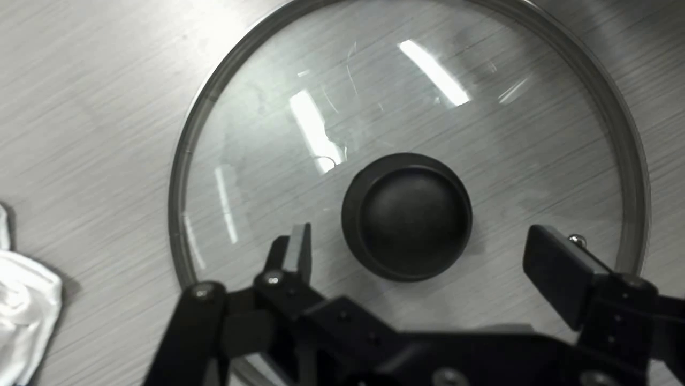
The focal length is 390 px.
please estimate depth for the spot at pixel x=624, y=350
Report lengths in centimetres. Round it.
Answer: Around 8 centimetres.
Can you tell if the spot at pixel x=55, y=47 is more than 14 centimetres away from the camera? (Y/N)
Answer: Y
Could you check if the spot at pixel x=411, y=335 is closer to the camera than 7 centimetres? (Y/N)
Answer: N
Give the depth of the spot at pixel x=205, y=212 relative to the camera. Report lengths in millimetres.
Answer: I'd say 219 millimetres.
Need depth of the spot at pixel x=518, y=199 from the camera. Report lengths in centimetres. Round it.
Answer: Looks like 21 centimetres.
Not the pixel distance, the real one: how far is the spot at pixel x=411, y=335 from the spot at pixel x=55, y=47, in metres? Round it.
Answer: I'd say 0.25 metres.
